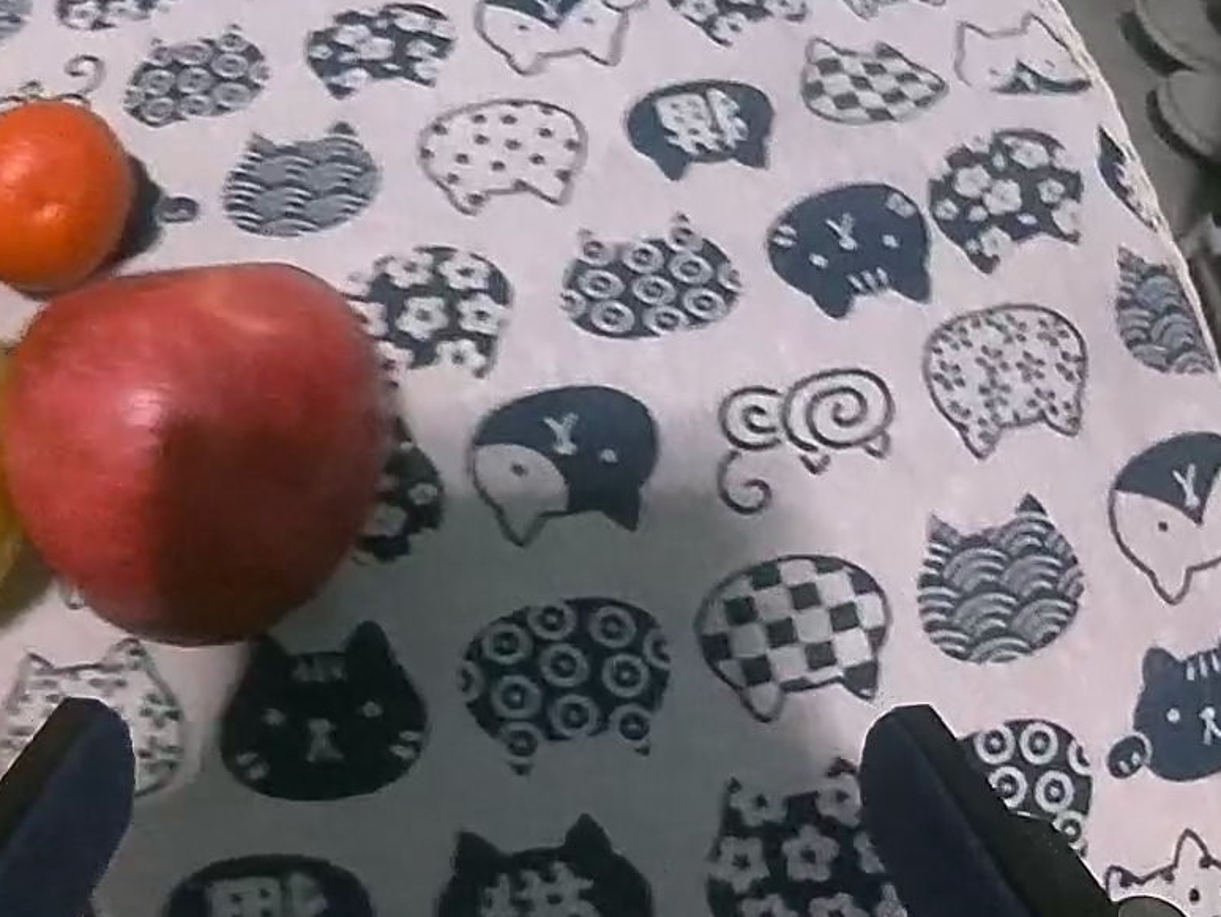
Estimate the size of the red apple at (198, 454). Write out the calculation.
Actual span ≈ 6.4 cm
Edges: (179, 268), (219, 645)
Span in the image = √((219 - 179)² + (645 - 268)²) = 379 px
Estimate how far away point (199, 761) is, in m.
0.179
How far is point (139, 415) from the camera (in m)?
0.142
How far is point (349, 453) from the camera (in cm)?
16.1
